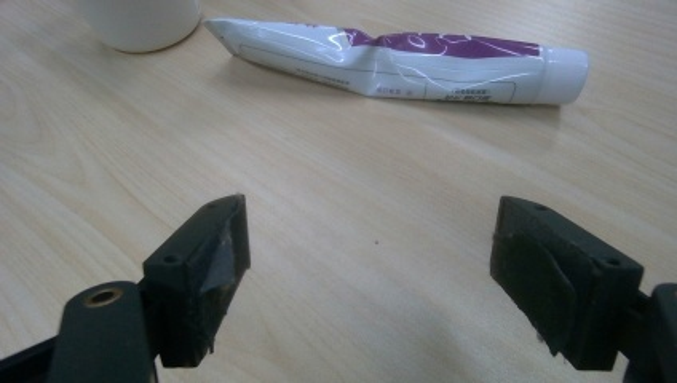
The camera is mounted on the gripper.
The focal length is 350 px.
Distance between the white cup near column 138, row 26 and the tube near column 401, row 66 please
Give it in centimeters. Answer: About 15.7 cm.
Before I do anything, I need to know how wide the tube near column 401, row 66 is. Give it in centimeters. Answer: It's about 3.3 cm across.
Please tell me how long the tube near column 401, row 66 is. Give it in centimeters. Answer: About 19.2 cm.
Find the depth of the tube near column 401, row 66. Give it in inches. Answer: 7.3 in or so.
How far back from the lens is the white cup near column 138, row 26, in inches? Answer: Depth: 8.1 in.
